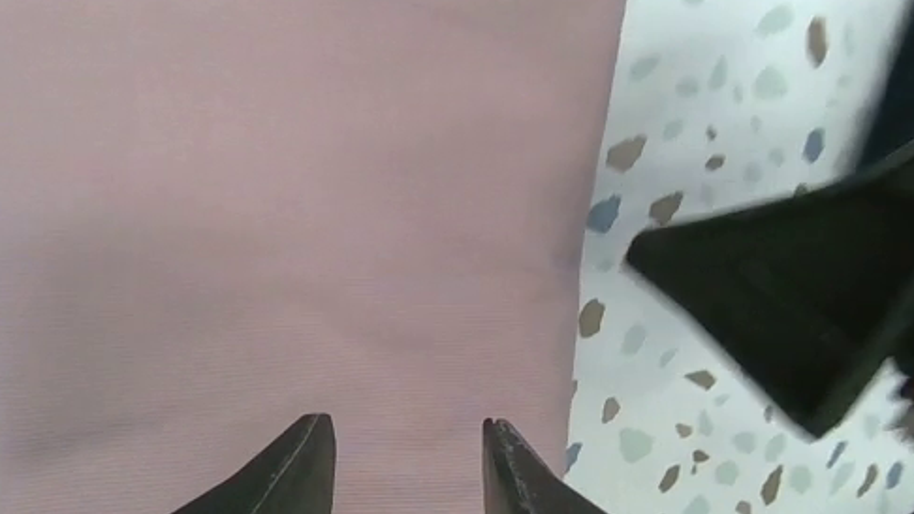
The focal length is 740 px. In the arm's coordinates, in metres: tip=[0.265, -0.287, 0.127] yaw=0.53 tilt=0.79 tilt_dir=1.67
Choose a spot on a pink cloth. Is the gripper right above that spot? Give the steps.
Pink cloth: at (277, 142)
Where the gripper would land: (287, 338)
Error right in the image: about -0.002 m
Error up in the image: about 0.065 m
Image right, in the arm's axes = (cos(yaw), sin(yaw)) = (cos(0.53), sin(0.53)) = (0.863, 0.506)
Image up, in the arm's axes = (-sin(yaw), cos(yaw)) = (-0.506, 0.863)
Move = error right * image right + error up * image up = -0.002 * (0.863, 0.506) + 0.065 * (-0.506, 0.863) = (-0.035, 0.055) m
Target = tip + move = (0.265, -0.287) + (-0.035, 0.055) = (0.230, -0.232) m
Distance to move = sqrt((-0.035)^2 + 0.055^2) = 0.065 m
Lined up (within 0.02 m)? 0.065 >= 0.02, so no
